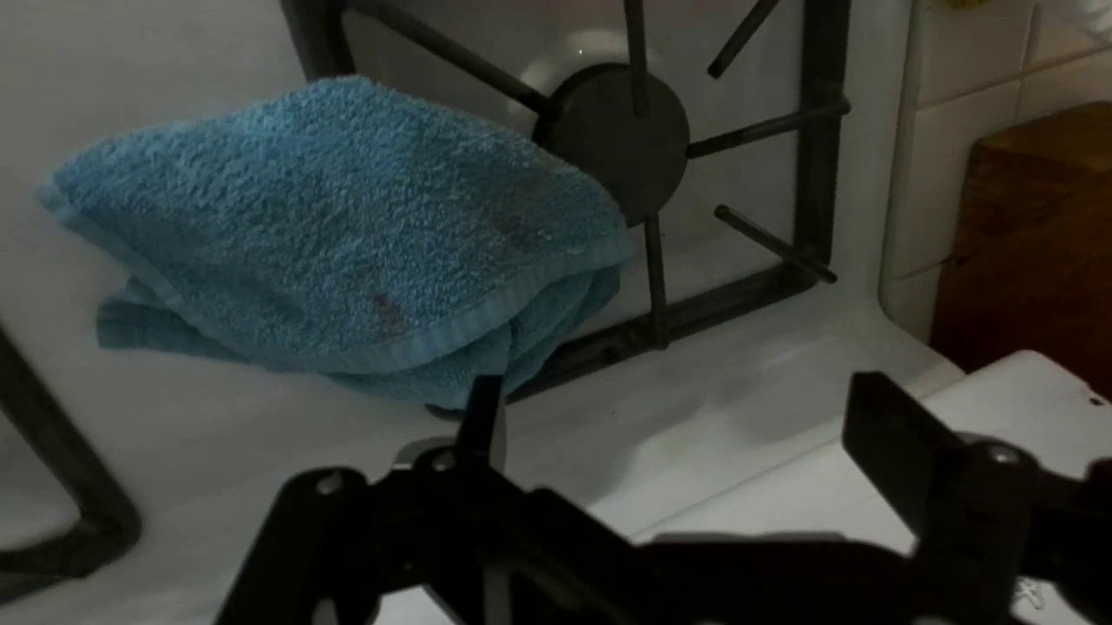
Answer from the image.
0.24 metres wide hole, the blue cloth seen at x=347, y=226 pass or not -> yes
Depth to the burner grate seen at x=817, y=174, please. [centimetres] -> around 38.0 centimetres
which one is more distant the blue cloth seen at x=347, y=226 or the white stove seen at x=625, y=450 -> the white stove
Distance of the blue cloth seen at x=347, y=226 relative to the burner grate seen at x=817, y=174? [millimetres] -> around 278 millimetres
